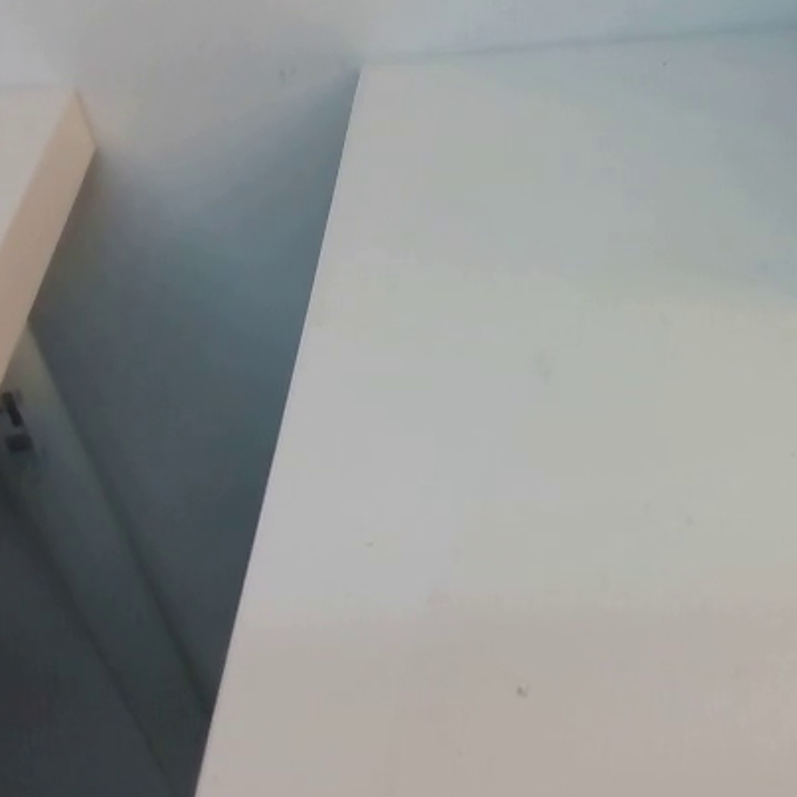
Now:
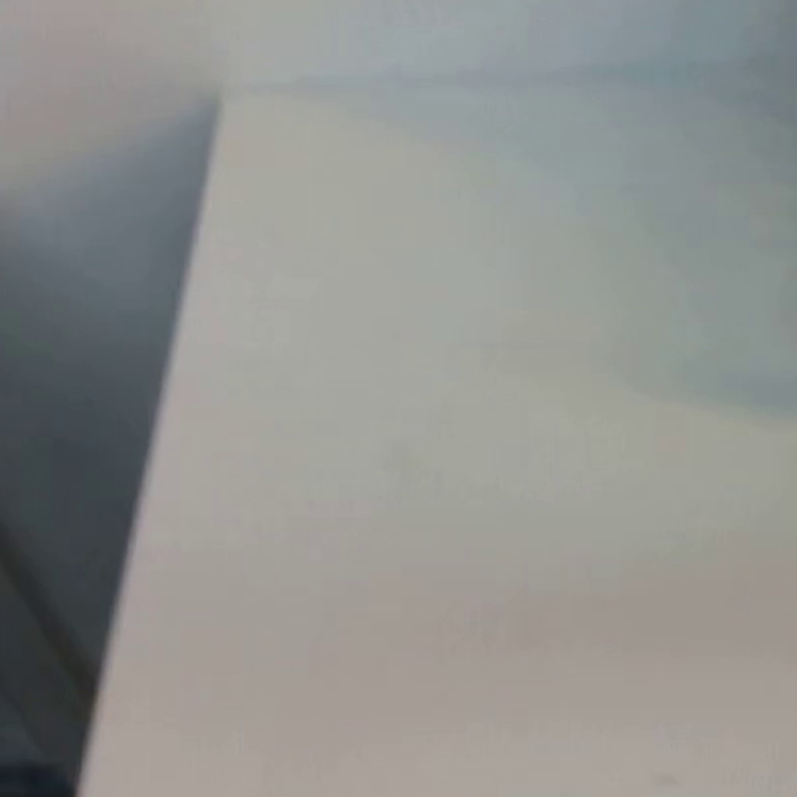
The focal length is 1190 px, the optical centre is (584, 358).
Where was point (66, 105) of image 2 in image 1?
[215, 78]
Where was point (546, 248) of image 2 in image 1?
[685, 177]
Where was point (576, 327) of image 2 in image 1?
[719, 241]
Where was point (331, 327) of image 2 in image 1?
[468, 249]
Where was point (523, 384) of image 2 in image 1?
[666, 290]
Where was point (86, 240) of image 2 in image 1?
[232, 222]
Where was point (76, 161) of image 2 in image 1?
[223, 137]
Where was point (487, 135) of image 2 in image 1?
[621, 90]
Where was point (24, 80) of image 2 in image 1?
[176, 52]
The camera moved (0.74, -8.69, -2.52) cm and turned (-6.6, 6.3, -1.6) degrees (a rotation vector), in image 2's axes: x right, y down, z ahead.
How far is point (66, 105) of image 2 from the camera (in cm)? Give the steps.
Match in image 1: (215, 78)
Lens distortion: small
With the camera's turn undone = (215, 78) rotated by (6.6, -6.3, 1.6) degrees = (60, -100)
Parallax in y = -100 - 105 = -205 px
Pixels from centre = -100 - 358 = -458 px
Depth = (focal length · move down - pixels from centre · move ahead) / parallax = (1190 · (-8.69) - (-458) · (-2.52)) / (-205) = (-10341.1 - 1154.16) / (-205) = -11495.26 / (-205) = 56.1 cm
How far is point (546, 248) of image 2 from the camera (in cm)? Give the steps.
Match in image 1: (685, 177)
Lens distortion: small
With the camera's turn undone = (685, 177) rotated by (6.6, -6.3, 1.6) degrees = (562, 36)
Parallax in y = 36 - 248 = -212 px
Pixels from centre = 36 - 358 = -322 px
Depth = (focal length · move down - pixels from centre · move ahead) / parallax = (1190 · (-8.69) - (-322) · (-2.52)) / (-212) = (-10341.1 - 811.44) / (-212) = -11152.54 / (-212) = 52.6 cm
